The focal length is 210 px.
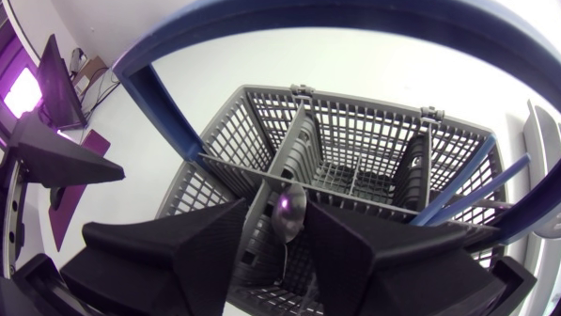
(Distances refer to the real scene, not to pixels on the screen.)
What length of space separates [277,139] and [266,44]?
0.33m

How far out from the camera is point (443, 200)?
7.5cm

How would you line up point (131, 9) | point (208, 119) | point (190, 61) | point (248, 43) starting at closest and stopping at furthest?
point (208, 119), point (248, 43), point (190, 61), point (131, 9)

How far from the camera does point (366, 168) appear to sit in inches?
8.09

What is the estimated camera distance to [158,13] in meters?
0.68

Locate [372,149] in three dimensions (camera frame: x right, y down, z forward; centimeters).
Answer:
(8.3, -0.7, 18.1)

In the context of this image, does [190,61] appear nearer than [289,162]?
No

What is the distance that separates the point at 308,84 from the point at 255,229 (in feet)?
0.90

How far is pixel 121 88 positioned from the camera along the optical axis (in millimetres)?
598

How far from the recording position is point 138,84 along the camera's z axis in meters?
0.08

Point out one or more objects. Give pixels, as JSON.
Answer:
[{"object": "metal spoon", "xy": [290, 216]}]

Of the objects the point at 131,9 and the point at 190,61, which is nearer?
the point at 190,61

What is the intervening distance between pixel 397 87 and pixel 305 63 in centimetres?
17.4

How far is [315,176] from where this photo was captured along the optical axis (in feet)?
0.70

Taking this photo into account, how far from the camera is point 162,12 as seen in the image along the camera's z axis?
2.188 ft

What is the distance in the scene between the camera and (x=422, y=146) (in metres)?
0.13

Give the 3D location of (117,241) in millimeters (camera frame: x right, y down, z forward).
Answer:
(-38, 20, 36)

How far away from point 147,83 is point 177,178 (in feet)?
0.24
